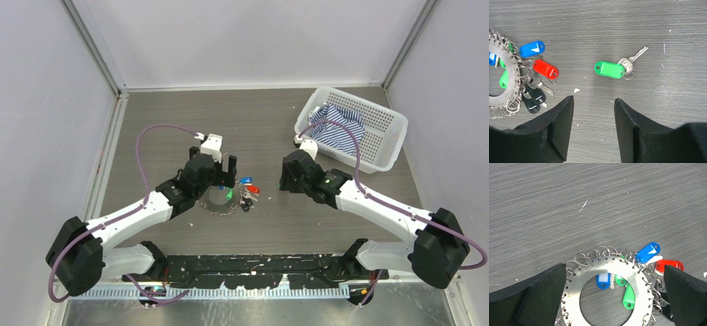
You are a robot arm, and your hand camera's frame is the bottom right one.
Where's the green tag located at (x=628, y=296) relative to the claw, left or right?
Confirmed: right.
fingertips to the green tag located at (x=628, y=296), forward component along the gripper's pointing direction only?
About 24 mm.
